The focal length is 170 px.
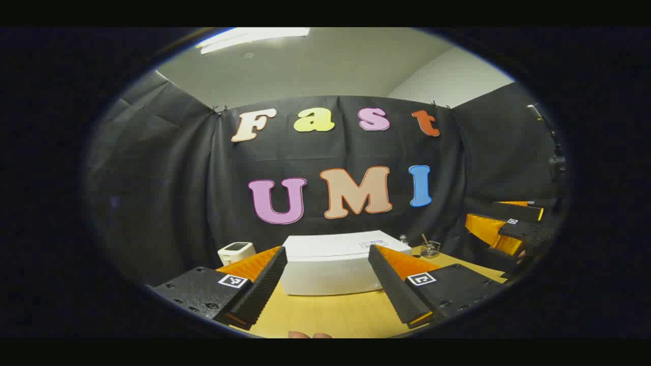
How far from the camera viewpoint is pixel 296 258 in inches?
16.30

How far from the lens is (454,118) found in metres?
0.771

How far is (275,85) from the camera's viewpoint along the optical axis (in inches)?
67.55

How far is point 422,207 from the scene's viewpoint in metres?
0.785

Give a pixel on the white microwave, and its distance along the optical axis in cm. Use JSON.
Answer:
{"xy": [331, 269], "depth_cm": 41.2}

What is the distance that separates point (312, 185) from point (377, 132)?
1.560 feet

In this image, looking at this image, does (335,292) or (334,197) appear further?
(334,197)

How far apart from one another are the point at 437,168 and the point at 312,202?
30.08 inches

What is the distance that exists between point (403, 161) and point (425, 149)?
7.77 inches

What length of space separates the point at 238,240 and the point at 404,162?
1034 mm

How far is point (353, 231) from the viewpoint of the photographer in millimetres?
767

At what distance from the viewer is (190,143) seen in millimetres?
643

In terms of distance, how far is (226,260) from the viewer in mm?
534

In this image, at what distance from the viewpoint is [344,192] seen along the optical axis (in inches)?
30.29

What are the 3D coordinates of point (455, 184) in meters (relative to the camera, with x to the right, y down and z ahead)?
(0.820, -0.014, 0.776)

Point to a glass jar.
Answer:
(430, 249)

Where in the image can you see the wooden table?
(331, 315)

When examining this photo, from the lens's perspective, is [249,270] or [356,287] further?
[356,287]

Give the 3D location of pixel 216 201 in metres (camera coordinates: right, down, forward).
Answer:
(-0.603, 0.093, 0.749)

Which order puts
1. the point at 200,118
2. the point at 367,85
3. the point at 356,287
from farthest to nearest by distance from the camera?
1. the point at 367,85
2. the point at 200,118
3. the point at 356,287
